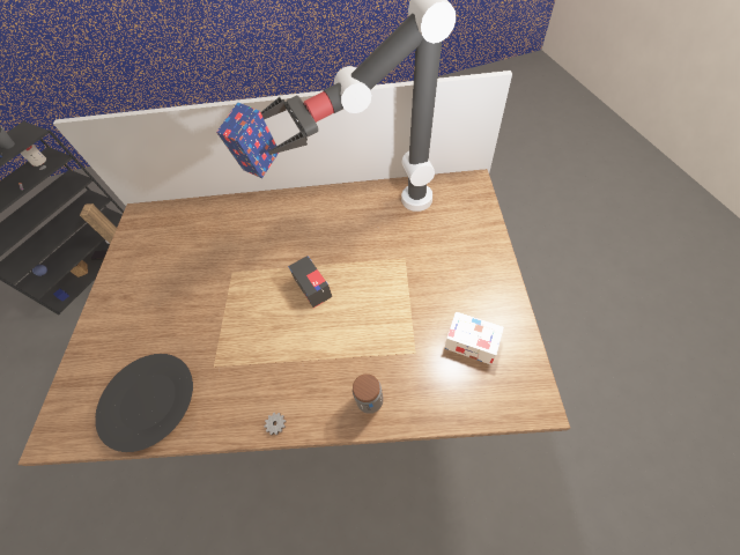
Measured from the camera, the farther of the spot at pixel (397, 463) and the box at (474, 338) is the spot at pixel (397, 463).
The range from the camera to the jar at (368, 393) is 85 centimetres.
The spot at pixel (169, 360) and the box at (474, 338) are 82 centimetres apart.
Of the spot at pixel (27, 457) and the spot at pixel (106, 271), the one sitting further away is the spot at pixel (106, 271).
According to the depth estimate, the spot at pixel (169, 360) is 105 centimetres from the camera.
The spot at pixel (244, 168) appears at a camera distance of 101 centimetres.
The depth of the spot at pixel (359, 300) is 112 centimetres.
